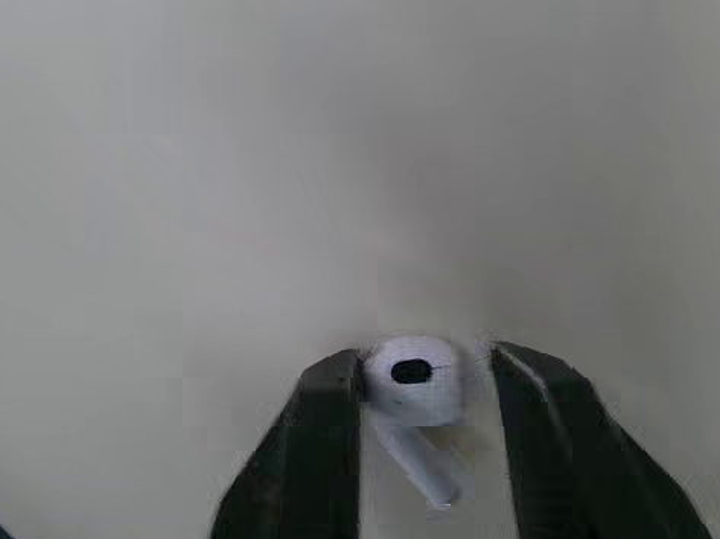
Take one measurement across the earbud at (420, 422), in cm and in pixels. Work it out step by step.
Actual size ≈ 1.5 cm
Edges: (370, 422), (454, 422)
Apparent size = 454 − 370 = 84 px
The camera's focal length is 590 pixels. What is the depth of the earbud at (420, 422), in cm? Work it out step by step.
Distance from the camera = focal length × actual size ÷ apparent size = 590 × 1.5 ÷ 84 = 10.5 cm
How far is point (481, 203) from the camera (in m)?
0.099
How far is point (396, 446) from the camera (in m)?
0.104
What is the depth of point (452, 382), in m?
0.100
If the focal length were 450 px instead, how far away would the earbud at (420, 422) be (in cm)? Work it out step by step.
Distance from the camera = focal length × actual size ÷ apparent size = 450 × 1.5 ÷ 84 = 8.0 cm
